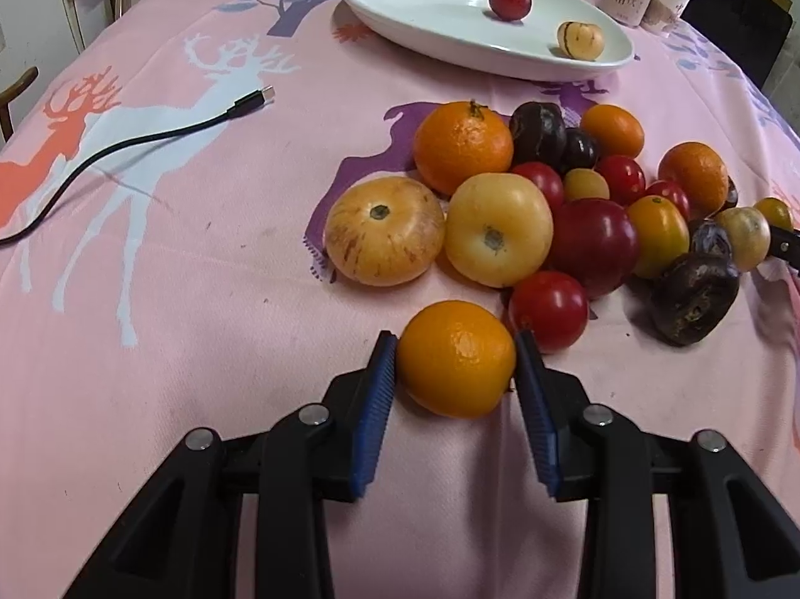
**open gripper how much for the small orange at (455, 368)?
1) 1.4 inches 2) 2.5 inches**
1)

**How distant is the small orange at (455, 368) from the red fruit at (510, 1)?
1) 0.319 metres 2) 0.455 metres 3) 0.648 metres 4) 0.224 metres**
1)

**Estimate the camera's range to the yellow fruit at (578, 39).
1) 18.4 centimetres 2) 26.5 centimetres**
2)

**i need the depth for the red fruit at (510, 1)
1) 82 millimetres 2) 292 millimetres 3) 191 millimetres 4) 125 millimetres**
2)

